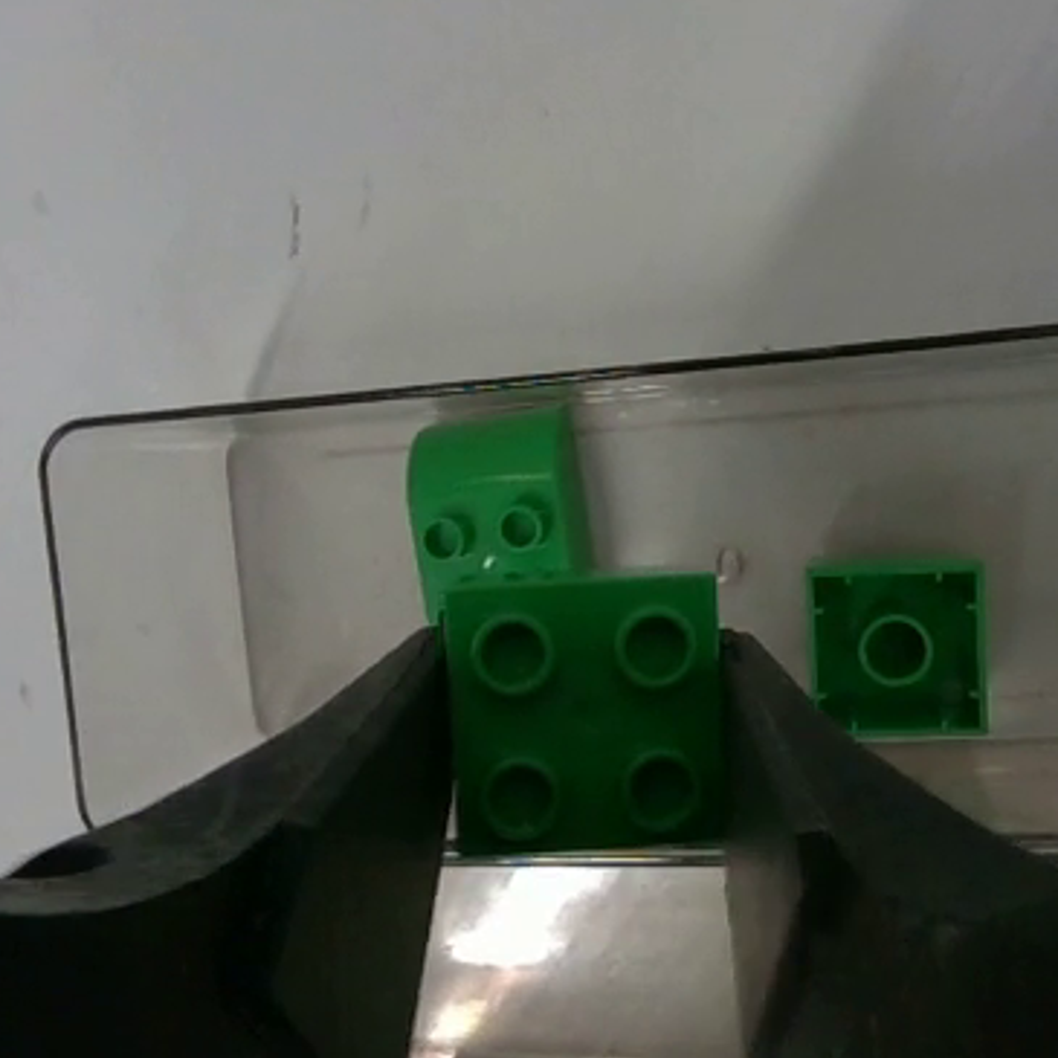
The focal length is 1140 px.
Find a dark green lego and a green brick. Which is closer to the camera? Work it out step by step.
Dark green lego: at (497, 482), depth ≈ 21.7 cm
Green brick: at (581, 676), depth ≈ 13.2 cm
Comparison: 13.2 < 21.7
Answer: green brick
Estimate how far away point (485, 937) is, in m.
0.26
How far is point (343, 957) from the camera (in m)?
0.09
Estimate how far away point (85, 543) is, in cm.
20.9
